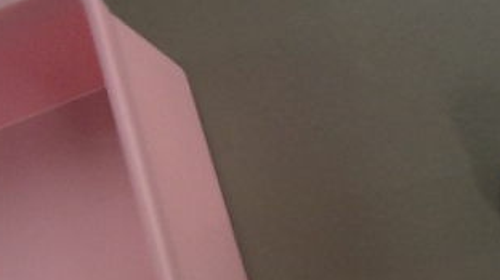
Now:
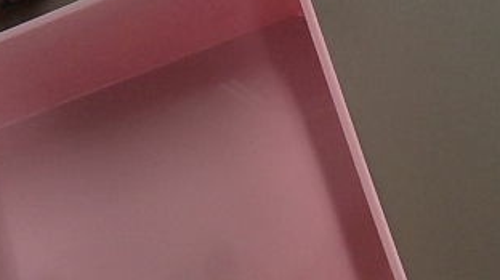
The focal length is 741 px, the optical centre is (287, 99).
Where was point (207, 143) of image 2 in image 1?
[55, 225]
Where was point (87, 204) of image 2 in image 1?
out of view
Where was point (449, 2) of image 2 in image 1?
[351, 53]
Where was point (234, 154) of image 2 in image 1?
[87, 241]
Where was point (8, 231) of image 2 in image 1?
out of view
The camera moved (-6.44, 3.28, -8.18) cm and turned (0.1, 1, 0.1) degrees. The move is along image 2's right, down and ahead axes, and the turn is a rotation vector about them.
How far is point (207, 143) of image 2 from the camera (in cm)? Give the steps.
Same point in image 1: (55, 225)
Lens distortion: small
Without the rotation = (55, 225) rotated by (-0.1, -1, -0.1) degrees = (41, 227)
Disparity in x = 41 - 207 = -166 px
Pixels from centre = 41 - 287 = -246 px
Depth = (focal length * move right - pixels from centre * move ahead) / disparity = (741 * (-6.44) - (-246) * (-8.18)) / (-166) = (-4772.04 - 2012.28) / (-166) = -6784.32 / (-166) = 40.9 cm
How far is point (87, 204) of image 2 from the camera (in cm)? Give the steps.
Same point in image 1: out of view, so can't triangulate
Estimated depth ≈ 41.8 cm
